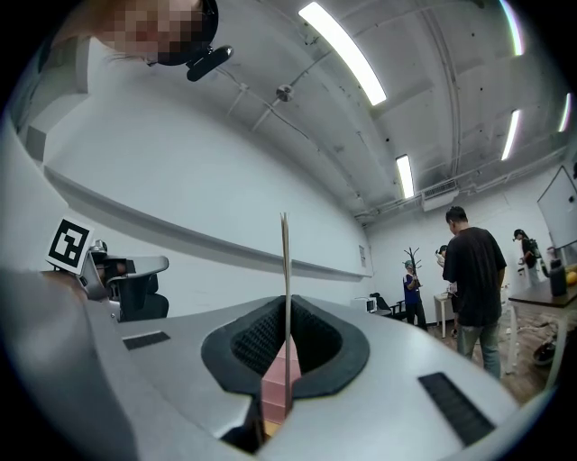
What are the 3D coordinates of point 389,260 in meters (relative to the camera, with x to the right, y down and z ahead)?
(2.794, 0.894, 3.276)

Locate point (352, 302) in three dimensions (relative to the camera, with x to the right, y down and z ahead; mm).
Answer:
(1084, 1271, 2072)

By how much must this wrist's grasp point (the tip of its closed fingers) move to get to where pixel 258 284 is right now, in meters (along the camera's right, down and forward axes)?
(-0.298, 0.496, 1.151)

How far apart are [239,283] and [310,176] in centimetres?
215.5

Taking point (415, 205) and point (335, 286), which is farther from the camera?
point (415, 205)

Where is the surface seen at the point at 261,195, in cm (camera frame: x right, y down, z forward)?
(-30.4, -36.6, 146.1)

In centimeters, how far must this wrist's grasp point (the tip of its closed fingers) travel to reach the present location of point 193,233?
109.2

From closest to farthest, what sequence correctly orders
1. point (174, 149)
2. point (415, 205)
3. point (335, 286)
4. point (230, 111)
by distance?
point (174, 149), point (230, 111), point (335, 286), point (415, 205)

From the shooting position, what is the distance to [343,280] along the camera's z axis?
2.405 m

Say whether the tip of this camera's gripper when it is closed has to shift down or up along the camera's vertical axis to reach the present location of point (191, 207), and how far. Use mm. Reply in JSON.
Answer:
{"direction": "up", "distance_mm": 218}

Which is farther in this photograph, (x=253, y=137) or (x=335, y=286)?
(x=335, y=286)

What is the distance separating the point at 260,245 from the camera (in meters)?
1.255

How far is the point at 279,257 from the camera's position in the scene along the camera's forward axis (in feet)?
4.758

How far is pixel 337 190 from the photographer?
2.790 meters

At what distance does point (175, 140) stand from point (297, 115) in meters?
1.641

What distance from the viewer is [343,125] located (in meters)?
1.740

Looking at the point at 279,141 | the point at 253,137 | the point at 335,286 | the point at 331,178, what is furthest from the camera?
the point at 331,178

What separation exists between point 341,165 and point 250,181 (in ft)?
6.220

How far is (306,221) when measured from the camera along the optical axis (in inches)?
74.45

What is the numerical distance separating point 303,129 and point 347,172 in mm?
1313

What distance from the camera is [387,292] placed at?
3060 mm

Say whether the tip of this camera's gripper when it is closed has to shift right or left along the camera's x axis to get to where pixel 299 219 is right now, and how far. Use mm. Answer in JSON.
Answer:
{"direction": "right", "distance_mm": 144}

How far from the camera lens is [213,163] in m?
1.136

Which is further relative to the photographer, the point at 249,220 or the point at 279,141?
the point at 279,141

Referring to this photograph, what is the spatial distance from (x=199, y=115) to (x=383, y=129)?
2700mm

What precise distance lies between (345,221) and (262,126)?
2.509 metres

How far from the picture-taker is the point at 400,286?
9.392 ft
